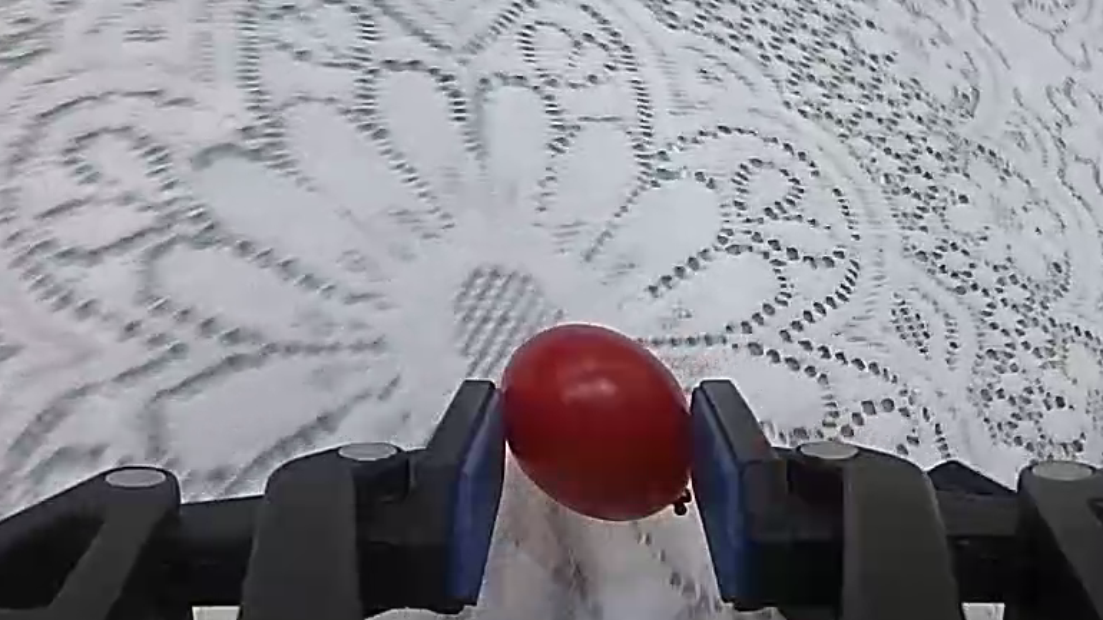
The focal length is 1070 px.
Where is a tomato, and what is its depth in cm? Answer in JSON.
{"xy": [599, 415], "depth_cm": 14.9}
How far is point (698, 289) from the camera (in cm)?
25.4
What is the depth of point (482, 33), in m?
0.281
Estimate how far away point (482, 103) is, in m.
0.265
